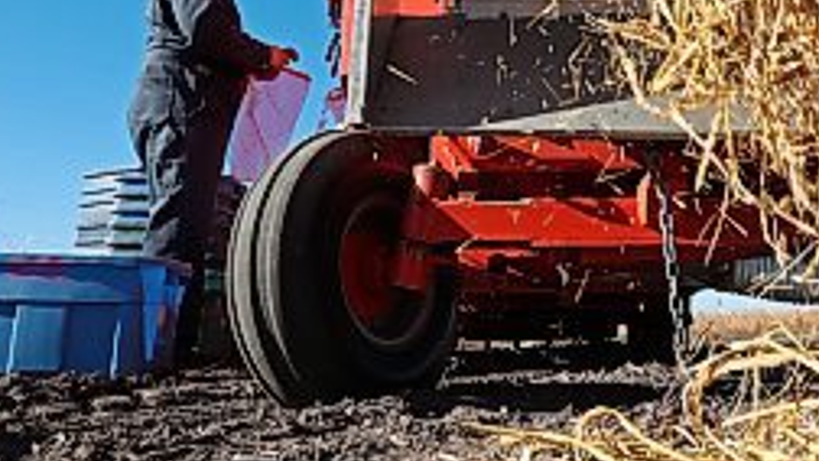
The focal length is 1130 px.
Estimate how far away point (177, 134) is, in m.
4.423
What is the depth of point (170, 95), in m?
4.462
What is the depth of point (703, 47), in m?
1.811
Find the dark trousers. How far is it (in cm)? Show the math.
Location: (183, 170)
Edge pixels: (180, 66), (186, 352)
Size in the image = √((186 - 180)² + (352 - 66)²) = 286 px
Real size ≈ 111.7 cm
Depth = focal length × real size / size in the image = 1130 × 111.7 / 286 = 441.3 cm
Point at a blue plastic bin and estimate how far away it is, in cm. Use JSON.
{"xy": [63, 313], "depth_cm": 365.8}
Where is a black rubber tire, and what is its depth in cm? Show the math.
Location: (313, 280)
Edge pixels: (310, 141), (352, 394)
Size in the image = √((352 - 310)² + (394 - 141)²) = 256 px
Real size ≈ 65.0 cm
Depth = focal length × real size / size in the image = 1130 × 65.0 / 256 = 286.9 cm
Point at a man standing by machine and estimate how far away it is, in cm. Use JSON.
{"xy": [196, 92], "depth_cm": 447.9}
